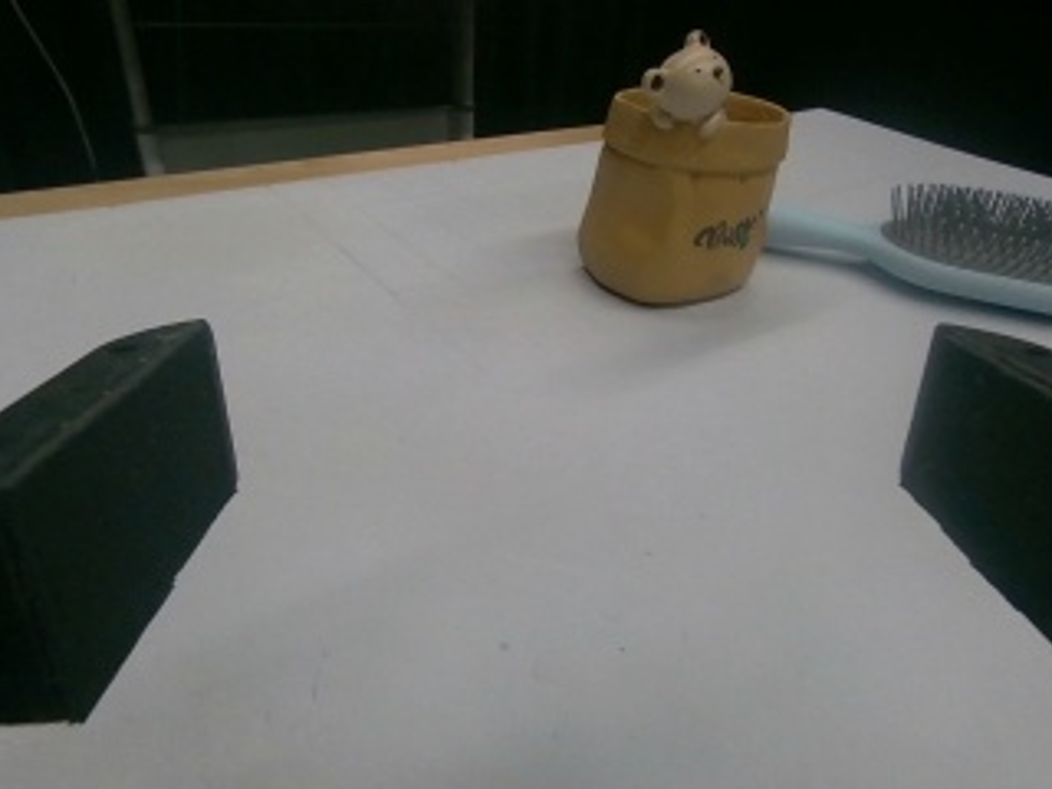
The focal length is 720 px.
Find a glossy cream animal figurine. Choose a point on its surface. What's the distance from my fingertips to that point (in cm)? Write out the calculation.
Where the fingertips would meet: at (565, 364), depth ≈ 10.8 cm
Glossy cream animal figurine: at (688, 83), depth ≈ 25.4 cm
Ahead = object depth - fingertip depth = 25.4 - 10.8 = 14.6 cm
Right of the fingertips ≈ 5.0 cm
Down from the fingertips ≈ -10.7 cm
Straight-line distance = √(ahead² + right² + down²) = √(14.6² + 5.0² + (-10.7)²) = 18.8 cm
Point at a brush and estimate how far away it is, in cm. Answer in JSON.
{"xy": [1027, 254], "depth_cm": 34.1}
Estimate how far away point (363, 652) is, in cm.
16.0
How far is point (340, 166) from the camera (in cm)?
46.4
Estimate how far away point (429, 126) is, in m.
1.826
